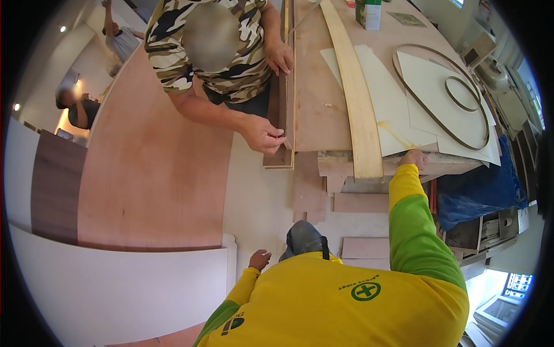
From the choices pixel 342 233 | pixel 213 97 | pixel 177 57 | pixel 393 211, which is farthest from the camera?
pixel 342 233

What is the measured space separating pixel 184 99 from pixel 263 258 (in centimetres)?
65.2

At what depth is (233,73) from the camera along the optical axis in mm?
563

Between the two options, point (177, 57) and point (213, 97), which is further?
point (213, 97)

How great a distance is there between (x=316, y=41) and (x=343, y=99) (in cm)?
46.3

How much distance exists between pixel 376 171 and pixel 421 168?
0.728 feet

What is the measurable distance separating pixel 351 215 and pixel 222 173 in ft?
3.89

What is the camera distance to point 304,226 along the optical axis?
79.7cm

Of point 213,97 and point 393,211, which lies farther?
point 213,97

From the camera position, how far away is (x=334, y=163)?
0.59m

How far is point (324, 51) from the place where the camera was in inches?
28.34

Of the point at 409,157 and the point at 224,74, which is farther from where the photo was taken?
the point at 224,74

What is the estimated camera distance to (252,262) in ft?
2.06

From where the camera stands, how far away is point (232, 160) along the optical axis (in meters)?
1.73

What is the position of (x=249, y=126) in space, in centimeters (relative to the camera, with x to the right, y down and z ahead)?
(-6.9, -11.9, 42.1)

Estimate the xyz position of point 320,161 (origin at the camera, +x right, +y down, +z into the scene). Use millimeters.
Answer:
(146, -47, 604)

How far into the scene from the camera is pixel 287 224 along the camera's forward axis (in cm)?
136.8

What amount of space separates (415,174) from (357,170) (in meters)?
0.19

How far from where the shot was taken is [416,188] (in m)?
0.33

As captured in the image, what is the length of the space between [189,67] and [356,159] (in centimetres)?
59.4

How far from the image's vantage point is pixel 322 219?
1.32 m

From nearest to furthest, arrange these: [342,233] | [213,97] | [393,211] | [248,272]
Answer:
[393,211]
[248,272]
[213,97]
[342,233]

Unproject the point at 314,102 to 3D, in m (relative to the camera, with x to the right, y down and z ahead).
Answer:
(0.141, -0.281, 0.647)
